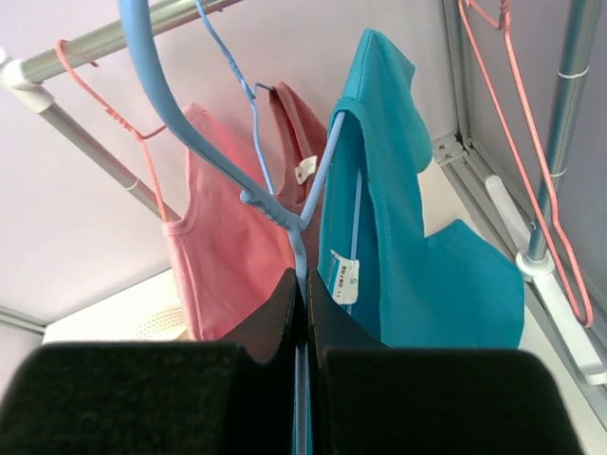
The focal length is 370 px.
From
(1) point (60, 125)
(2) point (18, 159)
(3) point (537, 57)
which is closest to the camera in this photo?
(1) point (60, 125)

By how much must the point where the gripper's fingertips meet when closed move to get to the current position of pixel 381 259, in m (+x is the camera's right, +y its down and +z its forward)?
(0.048, 0.002, 0.084)

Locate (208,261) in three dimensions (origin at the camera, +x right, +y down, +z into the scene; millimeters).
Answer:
(-103, 32, 384)

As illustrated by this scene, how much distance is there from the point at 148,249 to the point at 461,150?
737mm

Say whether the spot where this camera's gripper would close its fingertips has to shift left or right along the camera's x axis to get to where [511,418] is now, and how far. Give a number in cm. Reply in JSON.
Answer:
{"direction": "right", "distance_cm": 1.8}

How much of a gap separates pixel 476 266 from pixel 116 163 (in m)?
0.552

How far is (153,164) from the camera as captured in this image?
0.695m

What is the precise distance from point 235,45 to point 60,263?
25.45 inches

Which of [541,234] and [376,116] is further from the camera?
[541,234]

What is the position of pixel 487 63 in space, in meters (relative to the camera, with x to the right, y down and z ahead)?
(0.292, -0.269, 0.595)

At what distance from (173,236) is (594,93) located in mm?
465

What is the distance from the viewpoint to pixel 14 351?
3.095 feet

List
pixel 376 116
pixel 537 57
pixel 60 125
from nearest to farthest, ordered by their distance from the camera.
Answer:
pixel 376 116 → pixel 60 125 → pixel 537 57

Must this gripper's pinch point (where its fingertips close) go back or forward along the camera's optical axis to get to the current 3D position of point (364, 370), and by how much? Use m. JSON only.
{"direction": "back", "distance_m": 0.116}

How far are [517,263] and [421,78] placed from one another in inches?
14.50

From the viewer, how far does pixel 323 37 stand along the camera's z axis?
0.585 meters

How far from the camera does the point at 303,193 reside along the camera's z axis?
39.1cm

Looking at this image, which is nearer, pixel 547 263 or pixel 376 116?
pixel 376 116

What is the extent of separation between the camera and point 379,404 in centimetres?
3.1

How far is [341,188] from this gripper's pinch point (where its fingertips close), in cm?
7.1

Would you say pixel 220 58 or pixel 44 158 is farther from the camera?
pixel 44 158

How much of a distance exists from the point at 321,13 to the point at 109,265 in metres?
0.726

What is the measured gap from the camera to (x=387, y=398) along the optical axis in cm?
3.2

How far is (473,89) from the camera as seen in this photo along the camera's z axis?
68.4cm

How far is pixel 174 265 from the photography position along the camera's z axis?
34.3 cm

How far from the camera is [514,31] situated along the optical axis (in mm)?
487

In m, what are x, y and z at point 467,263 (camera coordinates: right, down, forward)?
(0.265, 0.055, 0.614)
